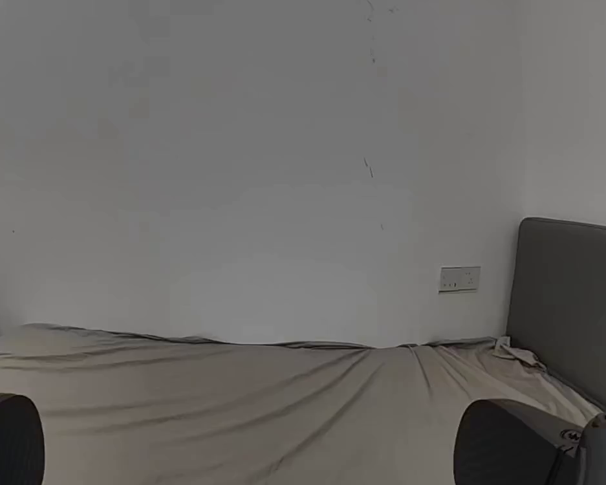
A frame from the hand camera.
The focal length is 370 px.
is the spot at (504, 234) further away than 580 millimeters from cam yes
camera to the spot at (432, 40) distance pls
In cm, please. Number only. 122.7
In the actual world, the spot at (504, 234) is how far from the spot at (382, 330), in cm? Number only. 62.5
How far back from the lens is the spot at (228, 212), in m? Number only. 1.253
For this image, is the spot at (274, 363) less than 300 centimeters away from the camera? yes
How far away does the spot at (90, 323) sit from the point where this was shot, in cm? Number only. 126.5
